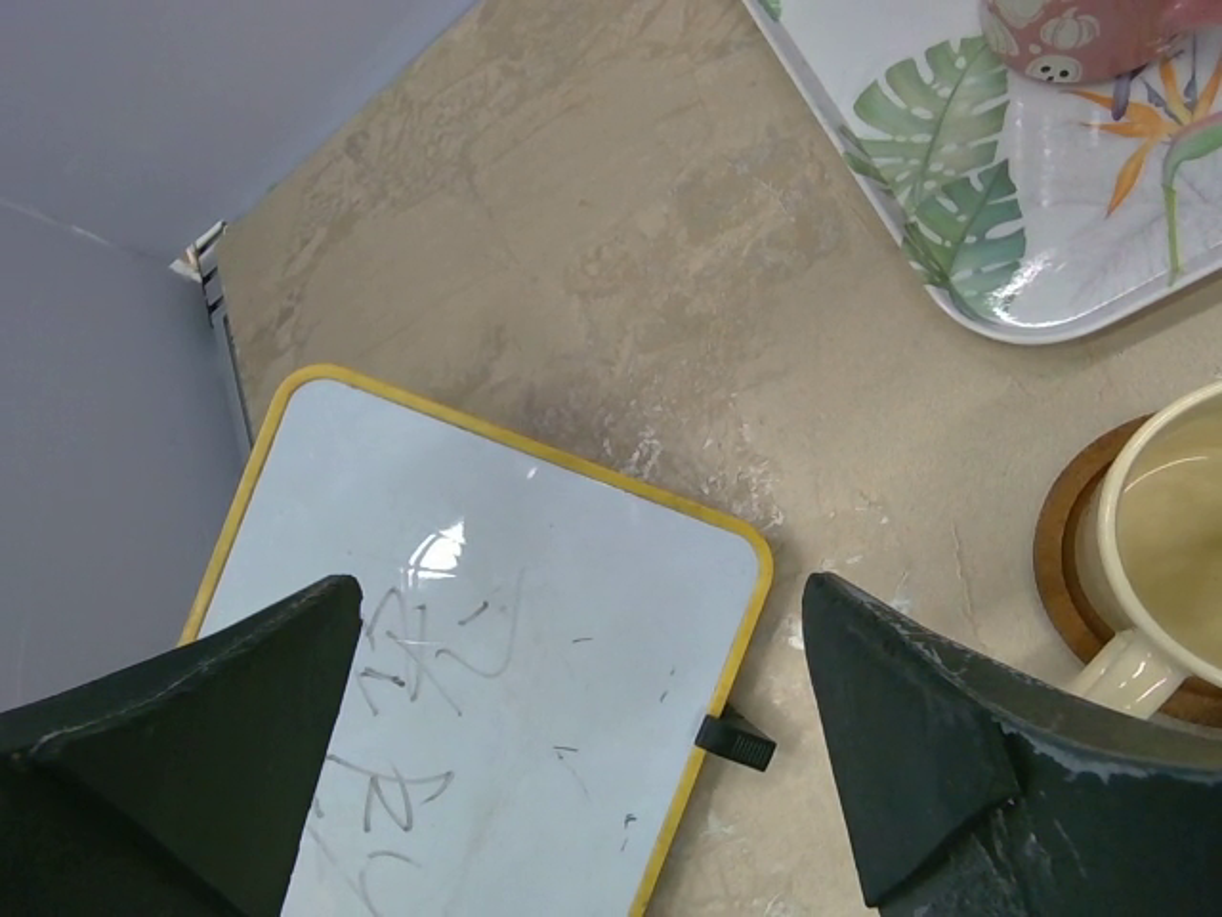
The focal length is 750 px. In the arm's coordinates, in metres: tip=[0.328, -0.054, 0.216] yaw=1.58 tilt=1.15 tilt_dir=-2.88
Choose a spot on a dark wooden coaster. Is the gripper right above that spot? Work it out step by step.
Dark wooden coaster: pixel (1079, 625)
Where the gripper would land: (816, 623)
Offset right in the image ≈ 0.096 m
Offset up in the image ≈ -0.004 m
Image right, in the arm's axes = (cos(yaw), sin(yaw)) = (cos(1.58), sin(1.58)) = (-0.009, 1.000)
Image up, in the arm's axes = (-sin(yaw), cos(yaw)) = (-1.000, -0.009)
Move = offset right × image right + offset up × image up = 0.096 × (-0.009, 1.000) + (-0.004) × (-1.000, -0.009) = (0.003, 0.096) m
Goal = tip + move = (0.328, -0.054) + (0.003, 0.096) = (0.331, 0.042) m
Length of the move = √(0.003² + 0.096²) = 0.096 m
Lined up (within 0.02 m)? 0.096 ≥ 0.02, so no
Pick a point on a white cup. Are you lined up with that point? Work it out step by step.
White cup: pixel (1152, 524)
Where the gripper would land: (816, 623)
Offset right in the image ≈ 0.121 m
Offset up in the image ≈ 0.030 m
Image right, in the arm's axes = (cos(yaw), sin(yaw)) = (cos(1.58), sin(1.58)) = (-0.009, 1.000)
Image up, in the arm's axes = (-sin(yaw), cos(yaw)) = (-1.000, -0.009)
Move = offset right × image right + offset up × image up = 0.121 × (-0.009, 1.000) + 0.030 × (-1.000, -0.009) = (-0.031, 0.121) m
Goal = tip + move = (0.328, -0.054) + (-0.031, 0.121) = (0.297, 0.067) m
Length of the move = √((-0.031)² + 0.121²) = 0.125 m
Lined up (within 0.02 m)? 0.125 ≥ 0.02, so no
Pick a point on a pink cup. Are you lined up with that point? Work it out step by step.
Pink cup: pixel (1054, 39)
Where the gripper would land: (816, 623)
Offset right in the image ≈ 0.115 m
Offset up in the image ≈ 0.210 m
Image right, in the arm's axes = (cos(yaw), sin(yaw)) = (cos(1.58), sin(1.58)) = (-0.009, 1.000)
Image up, in the arm's axes = (-sin(yaw), cos(yaw)) = (-1.000, -0.009)
Move = offset right × image right + offset up × image up = 0.115 × (-0.009, 1.000) + 0.210 × (-1.000, -0.009) = (-0.211, 0.113) m
Goal = tip + move = (0.328, -0.054) + (-0.211, 0.113) = (0.117, 0.059) m
Length of the move = √((-0.211)² + 0.113²) = 0.239 m
Lined up (within 0.02 m)? 0.239 ≥ 0.02, so no
